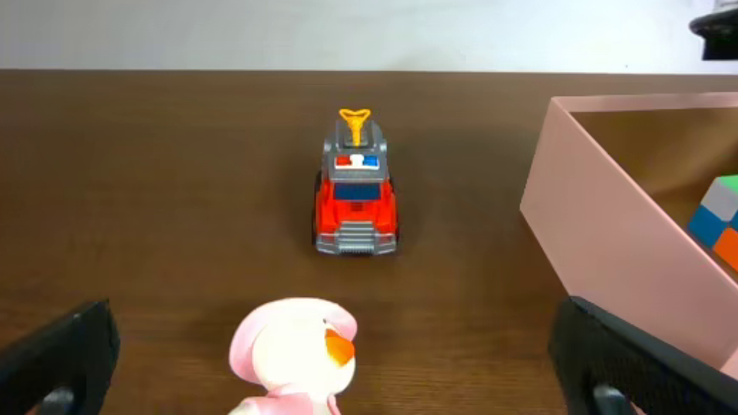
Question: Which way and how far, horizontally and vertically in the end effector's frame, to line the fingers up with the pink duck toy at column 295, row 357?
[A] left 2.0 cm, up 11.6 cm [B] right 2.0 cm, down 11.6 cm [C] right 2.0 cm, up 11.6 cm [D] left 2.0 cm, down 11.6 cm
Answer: [D] left 2.0 cm, down 11.6 cm

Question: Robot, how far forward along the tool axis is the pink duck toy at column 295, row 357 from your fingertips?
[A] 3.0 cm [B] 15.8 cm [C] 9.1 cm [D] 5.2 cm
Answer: [C] 9.1 cm

